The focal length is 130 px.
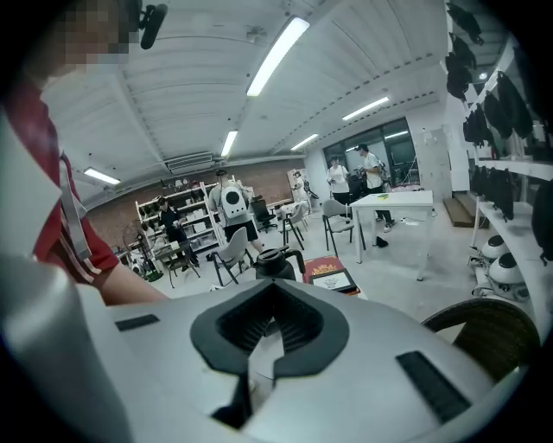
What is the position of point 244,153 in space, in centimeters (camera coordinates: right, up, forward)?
(-118.4, 235.2, 455.2)

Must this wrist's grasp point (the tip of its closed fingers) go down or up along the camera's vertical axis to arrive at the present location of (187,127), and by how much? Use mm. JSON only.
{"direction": "up", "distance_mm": 1875}

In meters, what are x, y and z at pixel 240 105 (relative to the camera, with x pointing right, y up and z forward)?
(-0.679, 2.107, 1.983)

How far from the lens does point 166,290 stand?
6.028 ft

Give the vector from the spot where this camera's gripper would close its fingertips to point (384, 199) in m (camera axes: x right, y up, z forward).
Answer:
(1.144, 0.228, 1.022)

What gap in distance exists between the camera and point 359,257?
4.658 ft

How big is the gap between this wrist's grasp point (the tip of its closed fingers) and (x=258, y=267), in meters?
0.33

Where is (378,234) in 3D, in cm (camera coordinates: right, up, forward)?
(177.9, -31.4, 193.4)

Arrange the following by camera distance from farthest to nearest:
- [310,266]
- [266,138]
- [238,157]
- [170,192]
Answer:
[238,157] → [266,138] → [170,192] → [310,266]

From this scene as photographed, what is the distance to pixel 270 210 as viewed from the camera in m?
4.65

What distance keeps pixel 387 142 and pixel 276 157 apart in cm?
409.2

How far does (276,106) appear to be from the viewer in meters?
2.30

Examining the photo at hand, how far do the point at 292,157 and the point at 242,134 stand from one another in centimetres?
267.4

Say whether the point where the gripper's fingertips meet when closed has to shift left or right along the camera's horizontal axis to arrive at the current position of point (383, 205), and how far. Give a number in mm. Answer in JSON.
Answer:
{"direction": "right", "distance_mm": 1005}

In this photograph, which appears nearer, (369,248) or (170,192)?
(369,248)

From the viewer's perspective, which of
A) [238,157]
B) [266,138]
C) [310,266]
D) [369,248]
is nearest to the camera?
[310,266]

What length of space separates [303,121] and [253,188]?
9.155 feet

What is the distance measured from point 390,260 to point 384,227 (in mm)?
941

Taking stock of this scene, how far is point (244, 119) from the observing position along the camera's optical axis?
222.7 cm

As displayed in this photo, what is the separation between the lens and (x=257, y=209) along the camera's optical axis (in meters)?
4.12

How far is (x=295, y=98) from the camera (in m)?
2.10

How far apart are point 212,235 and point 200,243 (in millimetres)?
438

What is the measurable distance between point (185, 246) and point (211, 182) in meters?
2.72

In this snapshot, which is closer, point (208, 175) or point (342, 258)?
point (342, 258)

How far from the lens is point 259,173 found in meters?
4.83

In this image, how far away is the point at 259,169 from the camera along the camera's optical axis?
15.824 ft

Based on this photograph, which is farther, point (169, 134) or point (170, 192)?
point (170, 192)
